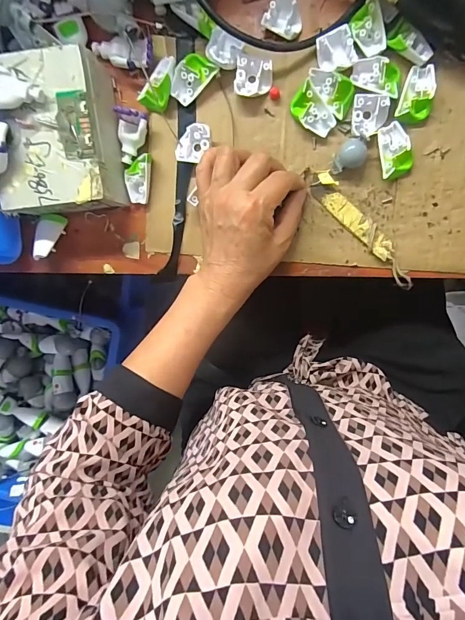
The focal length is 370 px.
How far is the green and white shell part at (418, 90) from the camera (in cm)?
31.6
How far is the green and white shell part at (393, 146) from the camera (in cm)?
32.6
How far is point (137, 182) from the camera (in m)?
0.335
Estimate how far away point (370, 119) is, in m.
0.315
